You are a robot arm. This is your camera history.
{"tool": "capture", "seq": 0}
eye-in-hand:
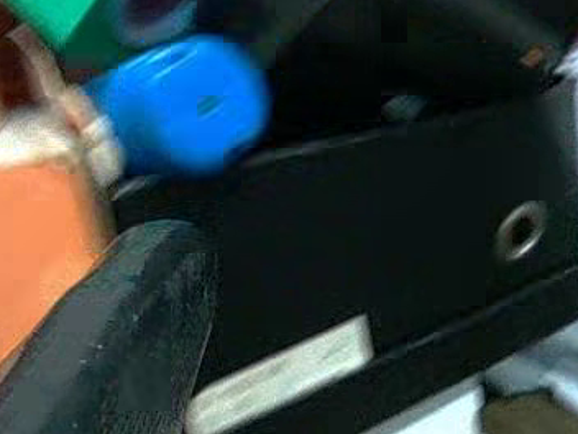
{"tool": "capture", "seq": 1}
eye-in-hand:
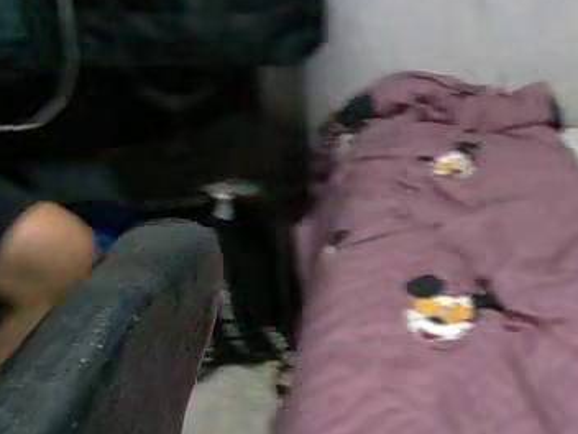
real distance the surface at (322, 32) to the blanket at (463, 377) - 65.7 centimeters
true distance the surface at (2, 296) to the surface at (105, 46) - 39.6 centimeters
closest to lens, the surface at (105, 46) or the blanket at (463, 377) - The blanket at (463, 377)
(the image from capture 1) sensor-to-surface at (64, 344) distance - 6.8 centimeters
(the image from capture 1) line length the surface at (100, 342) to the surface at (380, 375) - 65.5 centimeters
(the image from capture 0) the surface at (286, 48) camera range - 24.2 centimeters
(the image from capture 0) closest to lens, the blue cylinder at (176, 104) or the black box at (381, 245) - The blue cylinder
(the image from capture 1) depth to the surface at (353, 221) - 101.7 centimeters
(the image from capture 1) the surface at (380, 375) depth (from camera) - 69.5 centimeters
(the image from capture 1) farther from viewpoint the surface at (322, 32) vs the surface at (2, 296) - The surface at (322, 32)
